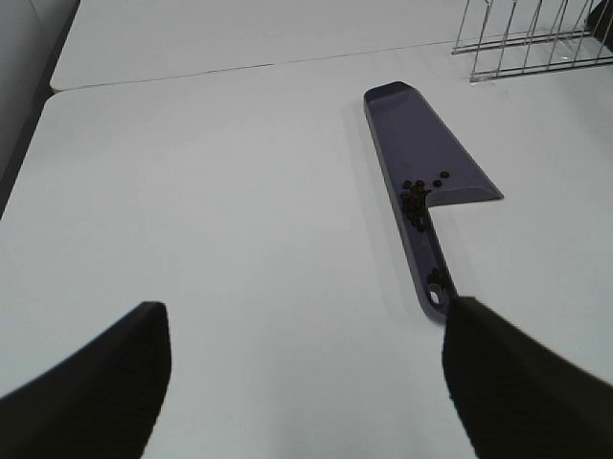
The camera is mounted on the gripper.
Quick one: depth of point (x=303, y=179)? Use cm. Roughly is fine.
52 cm

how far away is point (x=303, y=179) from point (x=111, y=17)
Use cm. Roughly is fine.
48 cm

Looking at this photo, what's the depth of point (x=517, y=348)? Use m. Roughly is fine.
0.09 m

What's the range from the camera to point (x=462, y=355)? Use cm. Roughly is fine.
11 cm

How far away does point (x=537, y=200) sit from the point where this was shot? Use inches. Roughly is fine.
19 in

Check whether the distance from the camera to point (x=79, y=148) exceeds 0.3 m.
yep

